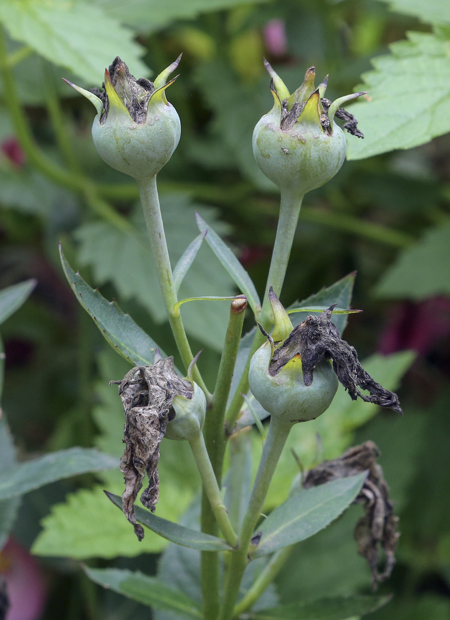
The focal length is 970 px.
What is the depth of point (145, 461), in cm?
15.2
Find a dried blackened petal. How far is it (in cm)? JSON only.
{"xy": [146, 429], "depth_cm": 15.1}
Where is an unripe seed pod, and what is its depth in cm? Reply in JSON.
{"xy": [300, 137], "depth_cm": 15.8}
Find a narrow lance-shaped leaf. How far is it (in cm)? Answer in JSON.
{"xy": [174, 529], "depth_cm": 17.2}
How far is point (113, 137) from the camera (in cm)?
15.8
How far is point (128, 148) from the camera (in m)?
0.158
